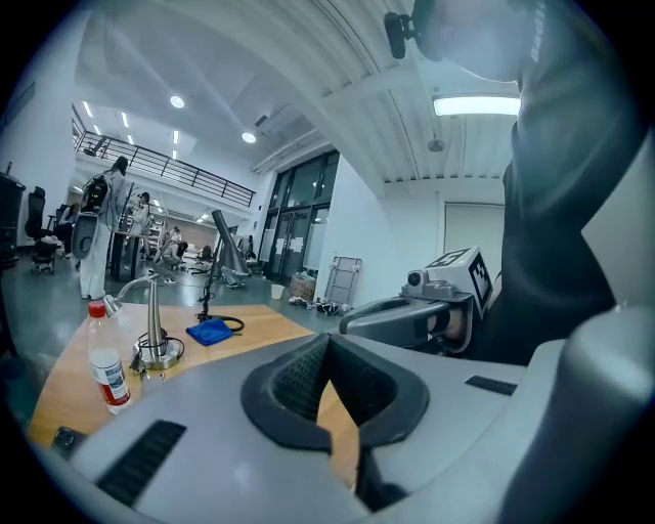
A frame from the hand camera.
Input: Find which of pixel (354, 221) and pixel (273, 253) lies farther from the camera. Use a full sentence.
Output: Comparing pixel (273, 253) and pixel (354, 221), the more distant object is pixel (273, 253).
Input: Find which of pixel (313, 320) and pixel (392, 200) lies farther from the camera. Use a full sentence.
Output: Comparing pixel (392, 200) and pixel (313, 320), the more distant object is pixel (392, 200).
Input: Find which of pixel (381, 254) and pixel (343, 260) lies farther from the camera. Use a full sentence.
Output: Comparing pixel (343, 260) and pixel (381, 254), the more distant object is pixel (343, 260).
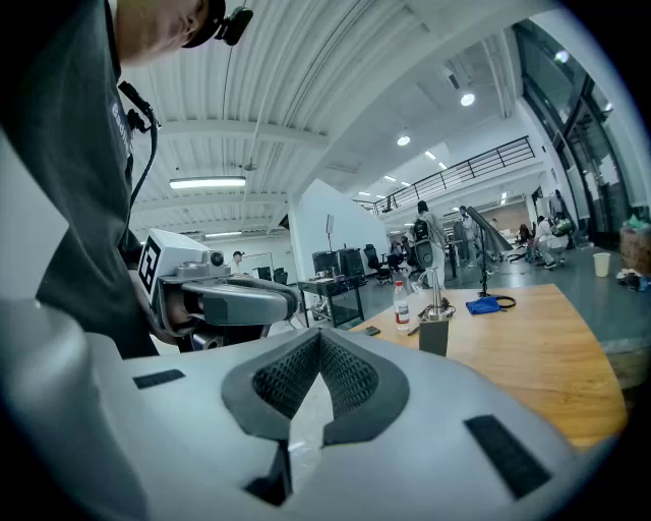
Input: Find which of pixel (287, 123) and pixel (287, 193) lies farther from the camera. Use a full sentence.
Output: Comparing pixel (287, 193) and pixel (287, 123), the more distant object is pixel (287, 193).
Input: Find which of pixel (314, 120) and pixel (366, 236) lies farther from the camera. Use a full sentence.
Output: Comparing pixel (366, 236) and pixel (314, 120), the more distant object is pixel (366, 236).
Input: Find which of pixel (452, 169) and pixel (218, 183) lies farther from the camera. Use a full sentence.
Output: Comparing pixel (218, 183) and pixel (452, 169), the more distant object is pixel (452, 169).
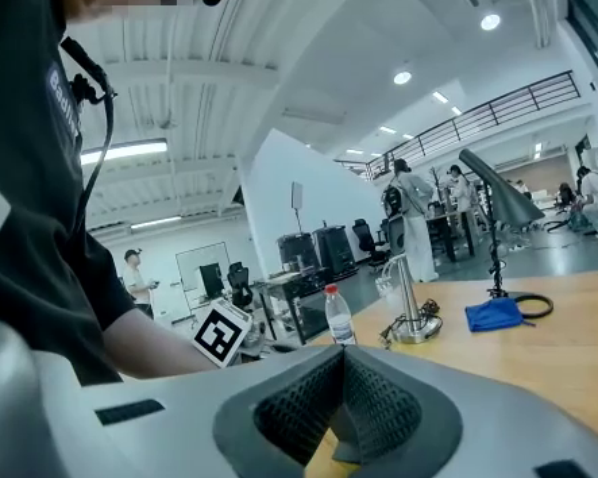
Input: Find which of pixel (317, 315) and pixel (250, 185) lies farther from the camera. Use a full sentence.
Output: Comparing pixel (250, 185) and pixel (317, 315), the more distant object is pixel (250, 185).
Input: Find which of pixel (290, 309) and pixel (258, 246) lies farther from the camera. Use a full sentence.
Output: Comparing pixel (258, 246) and pixel (290, 309), the more distant object is pixel (258, 246).
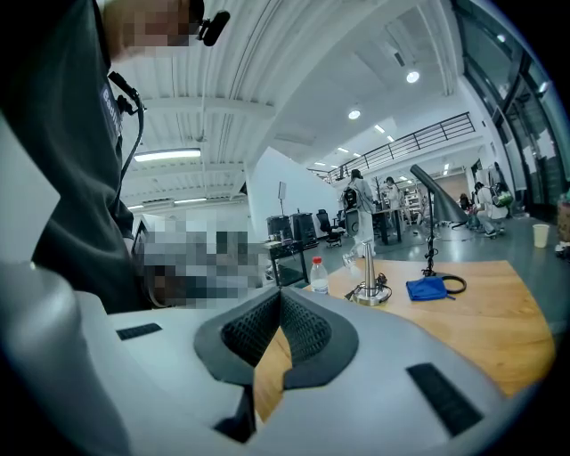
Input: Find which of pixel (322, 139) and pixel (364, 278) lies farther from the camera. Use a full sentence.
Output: Comparing pixel (364, 278) and pixel (322, 139), the more distant object is pixel (322, 139).
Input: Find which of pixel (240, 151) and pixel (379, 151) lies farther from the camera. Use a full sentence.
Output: Comparing pixel (379, 151) and pixel (240, 151), the more distant object is pixel (379, 151).
